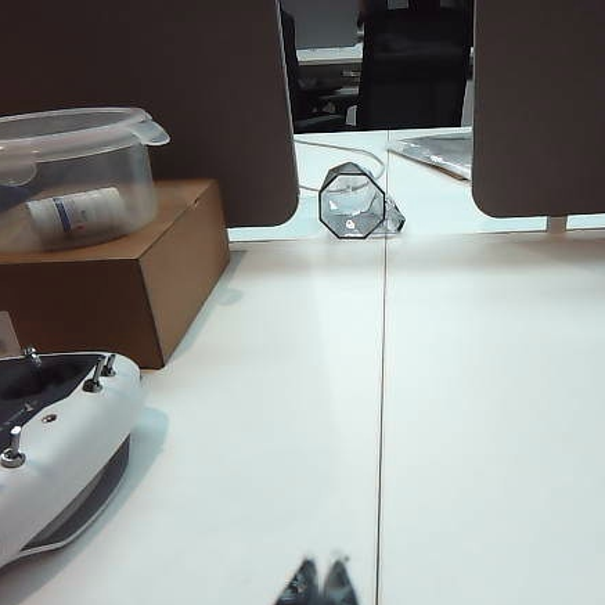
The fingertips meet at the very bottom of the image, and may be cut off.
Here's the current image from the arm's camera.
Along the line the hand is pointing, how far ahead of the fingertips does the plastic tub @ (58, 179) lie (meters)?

0.382 meters

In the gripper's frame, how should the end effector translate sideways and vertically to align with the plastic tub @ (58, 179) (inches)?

9.0 inches left, 1.7 inches down

